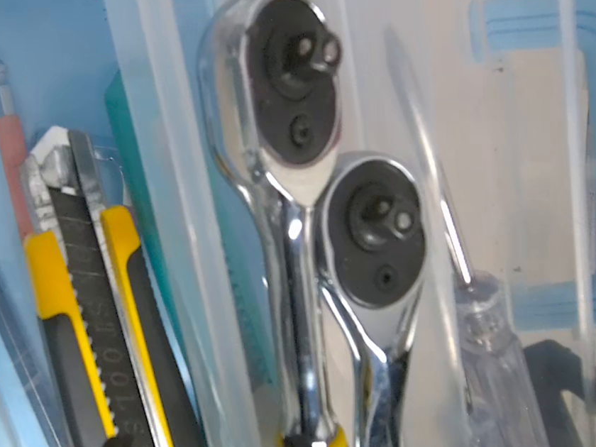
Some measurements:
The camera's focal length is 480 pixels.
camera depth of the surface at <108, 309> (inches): 5
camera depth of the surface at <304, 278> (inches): 4
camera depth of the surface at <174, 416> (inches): 5
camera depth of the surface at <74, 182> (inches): 5
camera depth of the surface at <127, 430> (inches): 5
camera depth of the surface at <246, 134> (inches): 4
